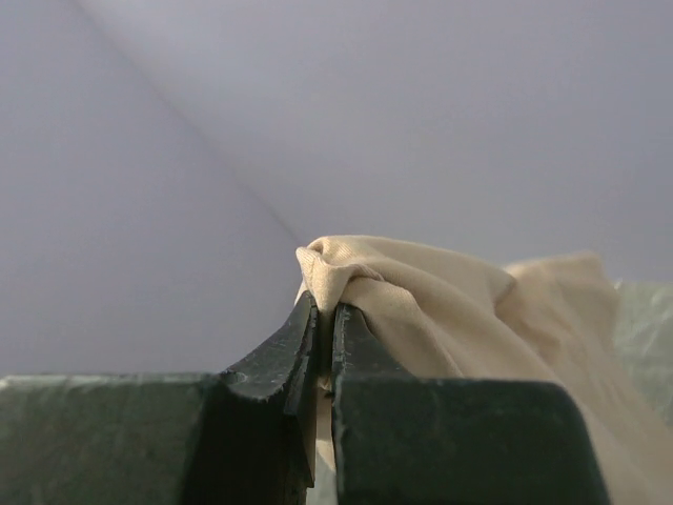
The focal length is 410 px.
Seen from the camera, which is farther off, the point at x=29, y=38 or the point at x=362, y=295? the point at x=29, y=38
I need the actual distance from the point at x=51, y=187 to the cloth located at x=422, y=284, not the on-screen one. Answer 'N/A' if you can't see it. 718 mm
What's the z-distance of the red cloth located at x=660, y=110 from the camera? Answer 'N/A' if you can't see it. N/A
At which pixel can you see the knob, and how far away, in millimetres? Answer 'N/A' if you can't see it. N/A
